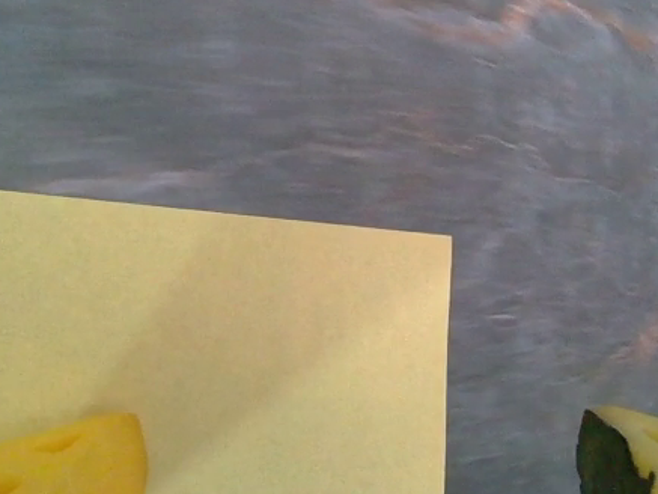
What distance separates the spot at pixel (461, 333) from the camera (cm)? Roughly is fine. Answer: 14
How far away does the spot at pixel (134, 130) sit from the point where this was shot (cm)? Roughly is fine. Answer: 10
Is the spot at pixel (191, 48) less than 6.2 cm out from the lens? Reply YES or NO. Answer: NO
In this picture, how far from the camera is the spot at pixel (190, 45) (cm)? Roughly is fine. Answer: 10
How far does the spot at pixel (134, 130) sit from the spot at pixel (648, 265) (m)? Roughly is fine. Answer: 0.17
